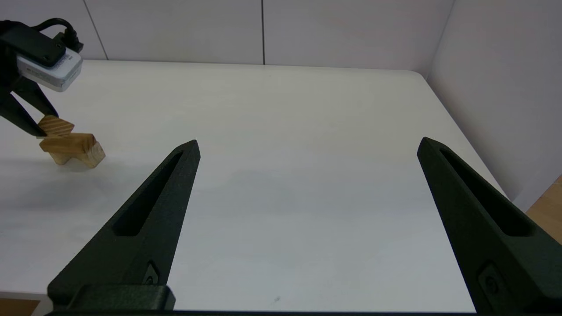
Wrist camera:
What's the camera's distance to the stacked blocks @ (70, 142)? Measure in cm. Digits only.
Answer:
37.7
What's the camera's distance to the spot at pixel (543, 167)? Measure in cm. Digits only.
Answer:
36.1
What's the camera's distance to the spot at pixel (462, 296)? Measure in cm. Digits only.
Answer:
27.1
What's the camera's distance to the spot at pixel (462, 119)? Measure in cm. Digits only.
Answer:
52.3
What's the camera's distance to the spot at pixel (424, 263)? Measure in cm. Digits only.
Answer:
30.0
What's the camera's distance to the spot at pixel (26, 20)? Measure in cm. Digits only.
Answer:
62.1
